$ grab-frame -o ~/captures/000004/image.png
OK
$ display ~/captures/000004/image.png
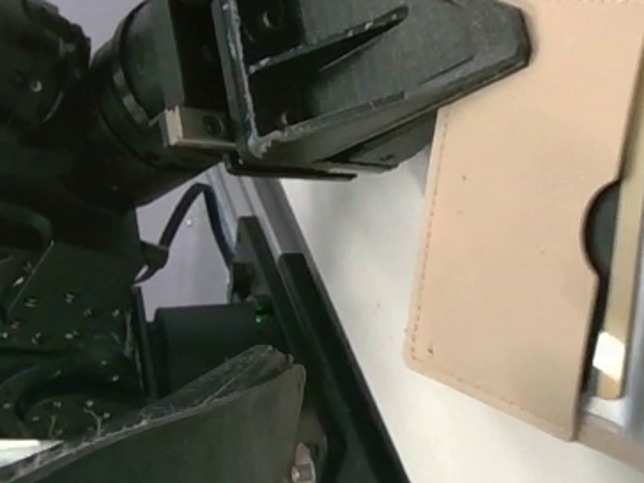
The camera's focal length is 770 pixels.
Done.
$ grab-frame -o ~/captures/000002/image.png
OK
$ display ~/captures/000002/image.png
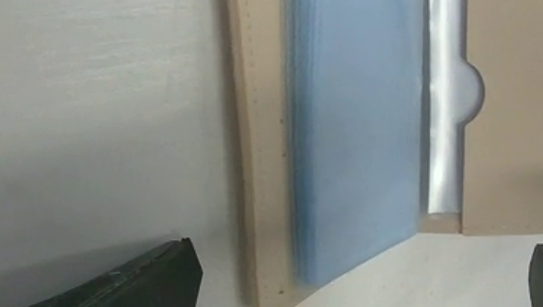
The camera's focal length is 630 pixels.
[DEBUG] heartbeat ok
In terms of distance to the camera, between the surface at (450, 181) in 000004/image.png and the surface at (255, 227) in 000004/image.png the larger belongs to the surface at (255, 227) in 000004/image.png.
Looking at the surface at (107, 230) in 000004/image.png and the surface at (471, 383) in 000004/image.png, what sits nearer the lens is the surface at (471, 383) in 000004/image.png.
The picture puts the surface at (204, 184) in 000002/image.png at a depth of 6.4 inches.
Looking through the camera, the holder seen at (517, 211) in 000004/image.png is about 6.9 inches away.
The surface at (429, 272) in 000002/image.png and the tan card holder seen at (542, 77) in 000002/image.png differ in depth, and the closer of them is the tan card holder seen at (542, 77) in 000002/image.png.
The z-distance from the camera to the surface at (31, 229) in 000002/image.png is 5.2 inches.
